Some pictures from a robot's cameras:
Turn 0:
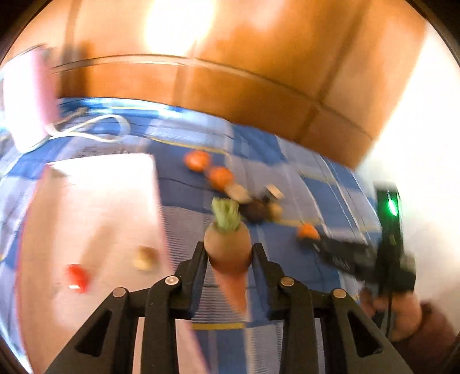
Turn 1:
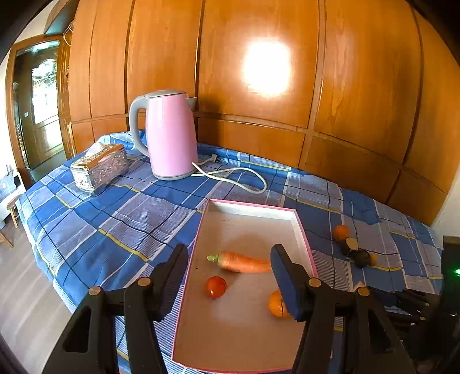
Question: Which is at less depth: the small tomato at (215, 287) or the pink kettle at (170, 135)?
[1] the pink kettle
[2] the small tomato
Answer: [2] the small tomato

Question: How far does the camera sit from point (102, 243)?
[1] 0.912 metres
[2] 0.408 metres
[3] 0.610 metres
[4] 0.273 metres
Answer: [4] 0.273 metres

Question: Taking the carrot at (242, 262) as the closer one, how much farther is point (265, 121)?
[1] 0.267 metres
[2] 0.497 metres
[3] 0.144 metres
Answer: [1] 0.267 metres

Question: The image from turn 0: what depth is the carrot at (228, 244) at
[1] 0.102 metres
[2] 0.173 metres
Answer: [1] 0.102 metres

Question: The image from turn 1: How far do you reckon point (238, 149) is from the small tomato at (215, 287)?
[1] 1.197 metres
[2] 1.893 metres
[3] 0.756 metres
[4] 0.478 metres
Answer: [4] 0.478 metres

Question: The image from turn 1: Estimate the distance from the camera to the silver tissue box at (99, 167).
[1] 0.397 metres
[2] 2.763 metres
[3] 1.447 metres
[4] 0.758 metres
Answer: [1] 0.397 metres

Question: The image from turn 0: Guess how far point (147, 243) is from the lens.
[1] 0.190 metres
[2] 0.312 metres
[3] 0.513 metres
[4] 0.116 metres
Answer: [1] 0.190 metres

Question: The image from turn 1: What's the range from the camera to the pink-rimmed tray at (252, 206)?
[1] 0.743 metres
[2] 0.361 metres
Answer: [2] 0.361 metres

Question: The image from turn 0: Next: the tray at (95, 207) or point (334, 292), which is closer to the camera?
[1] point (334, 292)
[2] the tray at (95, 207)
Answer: [1] point (334, 292)

